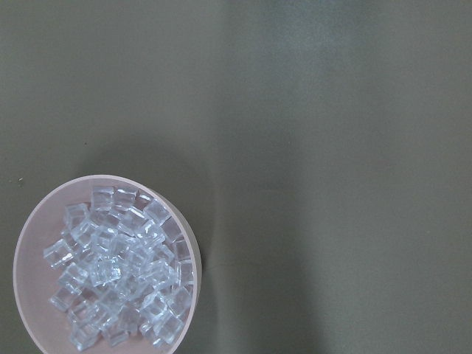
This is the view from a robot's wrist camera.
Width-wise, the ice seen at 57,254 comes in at 2.7 centimetres.
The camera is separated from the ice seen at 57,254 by 38.1 centimetres.
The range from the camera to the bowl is 36.8 centimetres.
